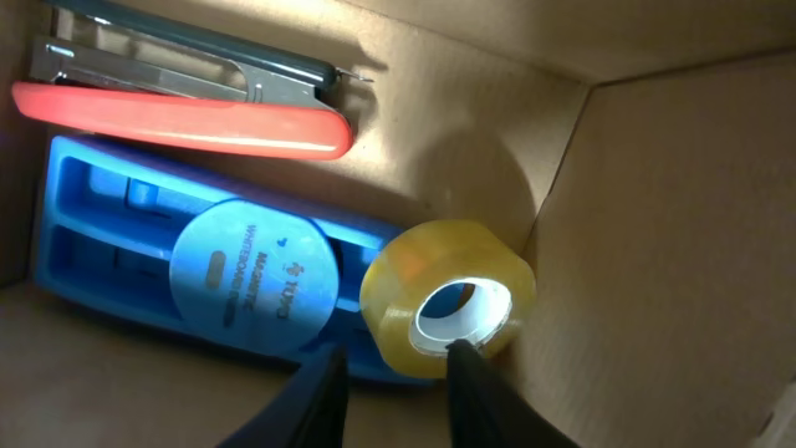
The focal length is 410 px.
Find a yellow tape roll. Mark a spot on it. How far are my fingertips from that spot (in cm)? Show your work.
Where the fingertips would meet: at (393, 370), depth ≈ 9.5 cm
Yellow tape roll: at (445, 253), depth ≈ 12.0 cm
Ahead = object depth - fingertip depth = 12.0 - 9.5 = 2.5 cm
Right of the fingertips ≈ 1.5 cm
Down from the fingertips ≈ -2.6 cm
Distance = sqrt(ahead^2 + right^2 + down^2) = sqrt(2.5^2 + 1.5^2 + (-2.6)^2) = 3.9 cm
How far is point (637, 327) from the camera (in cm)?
9.3
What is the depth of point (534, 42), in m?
0.122
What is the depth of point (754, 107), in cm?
8.0
